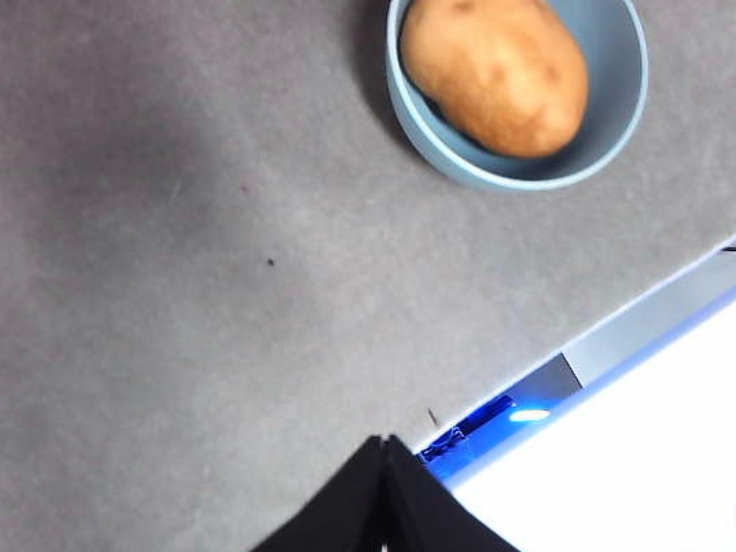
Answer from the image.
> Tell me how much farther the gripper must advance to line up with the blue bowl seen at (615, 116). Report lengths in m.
0.199m.
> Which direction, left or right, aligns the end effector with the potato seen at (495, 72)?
Right.
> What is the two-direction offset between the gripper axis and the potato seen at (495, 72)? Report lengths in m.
Right by 0.047m, then up by 0.081m.
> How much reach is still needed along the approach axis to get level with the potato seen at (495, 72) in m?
0.186m.
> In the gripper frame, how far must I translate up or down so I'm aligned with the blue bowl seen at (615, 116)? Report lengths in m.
Up by 0.063m.
